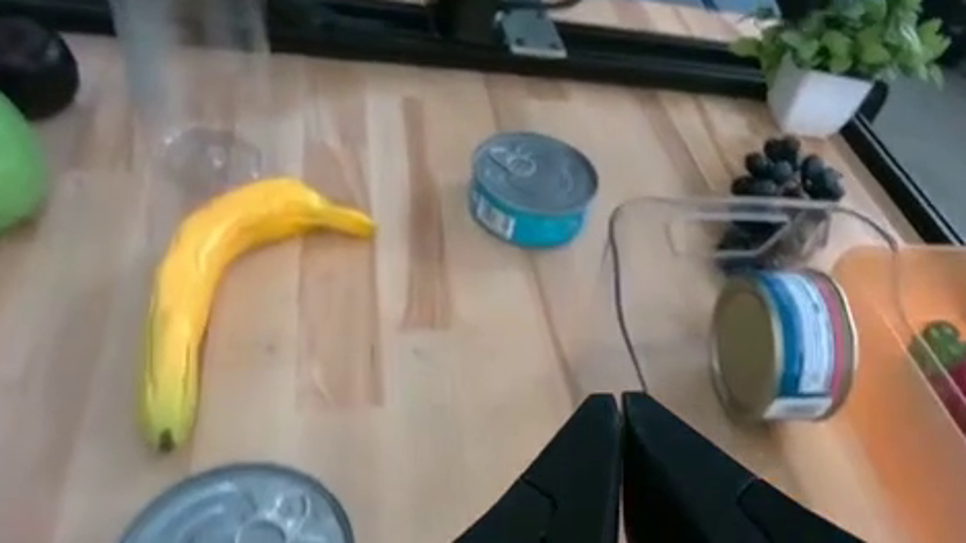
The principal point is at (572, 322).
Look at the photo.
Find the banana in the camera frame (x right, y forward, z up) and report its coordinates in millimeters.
[-165, 378, 61]

